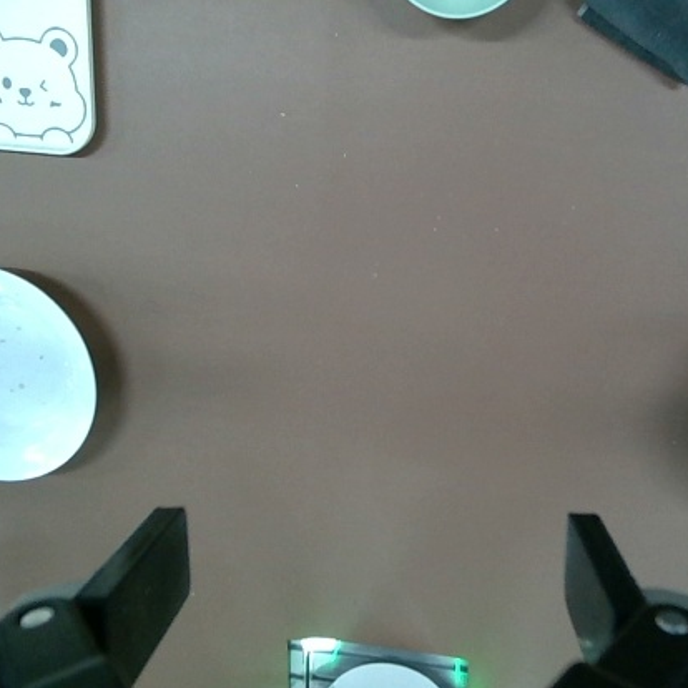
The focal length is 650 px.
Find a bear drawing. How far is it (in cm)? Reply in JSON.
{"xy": [24, 92], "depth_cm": 58.8}
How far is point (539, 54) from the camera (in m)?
0.540
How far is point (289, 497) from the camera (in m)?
0.662
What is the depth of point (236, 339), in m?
0.627
